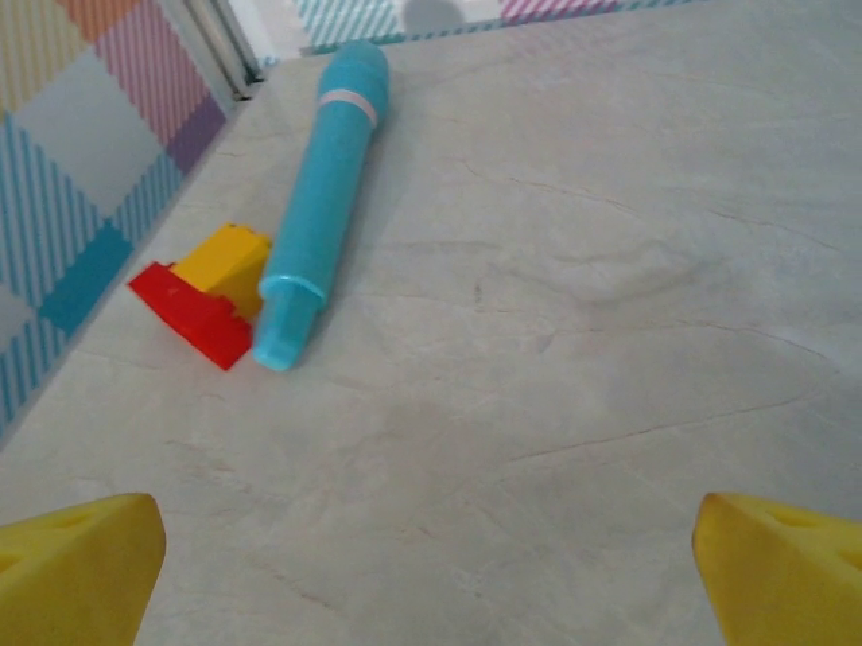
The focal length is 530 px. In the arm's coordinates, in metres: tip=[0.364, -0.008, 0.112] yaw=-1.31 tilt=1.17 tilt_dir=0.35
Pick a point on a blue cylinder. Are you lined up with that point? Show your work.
Blue cylinder: at (294, 288)
Where the gripper would land, going straight down: (490, 628)
Gap right in the image ≈ -0.073 m
Gap up in the image ≈ 0.133 m
Image right, in the arm's axes = (cos(yaw), sin(yaw)) = (cos(-1.31), sin(-1.31)) = (0.258, -0.966)
Image up, in the arm's axes = (-sin(yaw), cos(yaw)) = (0.966, 0.258)
Move = gap right · image right + gap up · image up = -0.073 · (0.258, -0.966) + 0.133 · (0.966, 0.258) = (0.110, 0.105) m
Target = tip + move = (0.364, -0.008) + (0.110, 0.105) = (0.474, 0.097) m
Length of the move = √(0.110² + 0.105²) = 0.152 m
Lined up (within 0.02 m)? 0.152 ≥ 0.02, so no
